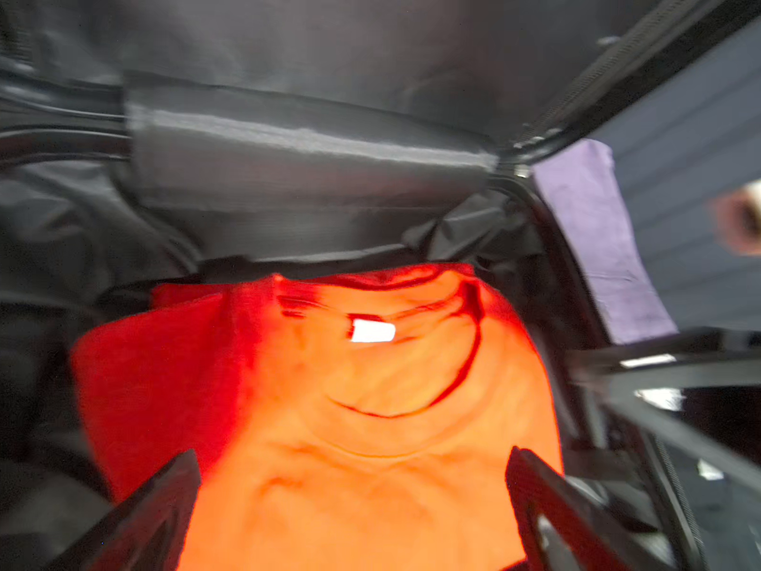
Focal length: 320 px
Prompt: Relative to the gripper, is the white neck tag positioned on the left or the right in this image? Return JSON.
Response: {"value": "right"}

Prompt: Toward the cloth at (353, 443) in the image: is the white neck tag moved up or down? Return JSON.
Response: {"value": "down"}

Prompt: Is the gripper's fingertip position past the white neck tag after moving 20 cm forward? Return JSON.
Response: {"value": true}

